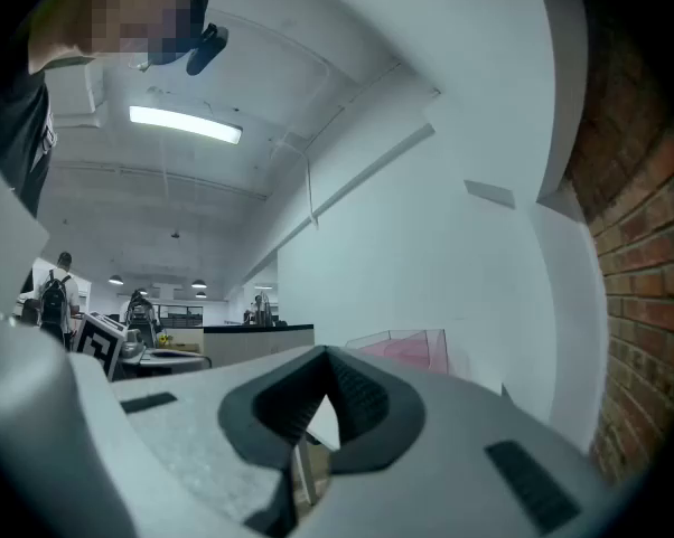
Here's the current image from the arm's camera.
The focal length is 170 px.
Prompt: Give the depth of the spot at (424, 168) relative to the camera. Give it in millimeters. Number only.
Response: 835

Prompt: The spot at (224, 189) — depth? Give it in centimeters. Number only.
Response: 254.1

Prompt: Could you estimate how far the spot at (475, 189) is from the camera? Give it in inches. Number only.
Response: 22.9

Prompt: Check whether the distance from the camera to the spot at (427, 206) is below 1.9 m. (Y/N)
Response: Y

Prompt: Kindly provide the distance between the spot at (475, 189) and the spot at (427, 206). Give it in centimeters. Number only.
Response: 27.2

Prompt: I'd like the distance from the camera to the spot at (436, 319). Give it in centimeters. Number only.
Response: 74.9

